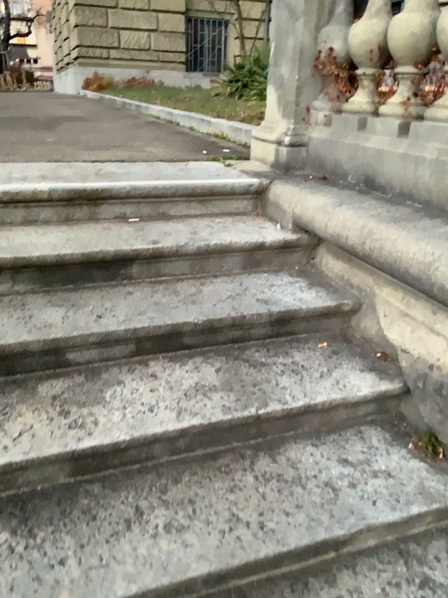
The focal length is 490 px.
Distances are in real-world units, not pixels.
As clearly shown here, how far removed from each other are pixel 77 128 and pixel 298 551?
12.2 ft

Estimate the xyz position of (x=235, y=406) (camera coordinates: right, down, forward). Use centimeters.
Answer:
(4, 32, 138)

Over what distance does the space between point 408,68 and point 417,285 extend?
34.7 inches

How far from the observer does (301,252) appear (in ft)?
6.54

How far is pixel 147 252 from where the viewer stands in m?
1.77

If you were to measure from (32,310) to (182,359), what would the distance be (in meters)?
0.50

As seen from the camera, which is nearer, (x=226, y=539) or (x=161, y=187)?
(x=226, y=539)

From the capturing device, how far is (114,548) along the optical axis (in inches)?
43.5

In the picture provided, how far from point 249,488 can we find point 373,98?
1.51 m

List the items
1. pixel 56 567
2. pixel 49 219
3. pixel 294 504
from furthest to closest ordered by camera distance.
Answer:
pixel 49 219
pixel 294 504
pixel 56 567

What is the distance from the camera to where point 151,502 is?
1.23 meters

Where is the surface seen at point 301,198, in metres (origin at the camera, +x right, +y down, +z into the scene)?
(0.30, -0.36, 1.90)

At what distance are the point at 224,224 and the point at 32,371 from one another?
0.94 meters

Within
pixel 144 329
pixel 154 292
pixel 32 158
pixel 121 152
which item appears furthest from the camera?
pixel 121 152

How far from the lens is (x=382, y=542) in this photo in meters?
1.29

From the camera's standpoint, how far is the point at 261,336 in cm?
168

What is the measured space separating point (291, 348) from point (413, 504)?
2.00 feet

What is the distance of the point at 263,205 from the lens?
2160 mm

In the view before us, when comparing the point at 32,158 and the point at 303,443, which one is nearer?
the point at 303,443

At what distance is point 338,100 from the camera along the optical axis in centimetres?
209

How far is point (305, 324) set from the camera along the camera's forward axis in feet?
5.68

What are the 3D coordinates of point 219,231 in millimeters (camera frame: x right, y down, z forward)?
(-15, -242, 1952)

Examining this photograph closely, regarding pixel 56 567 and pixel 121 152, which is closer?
pixel 56 567
